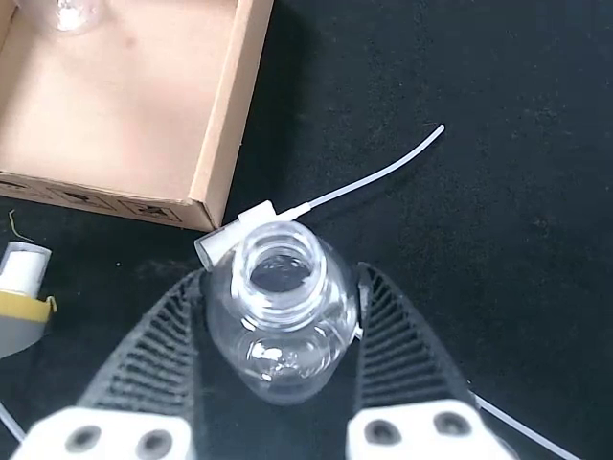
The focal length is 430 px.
pixel x=421, y=432 depth from viewpoint - 74 mm.
camera-to-pixel x=20, y=340 distance - 189 mm.
pixel x=403, y=237 distance to camera - 224 mm.
pixel x=242, y=422 camera range - 199 mm.
pixel x=110, y=243 depth - 221 mm.
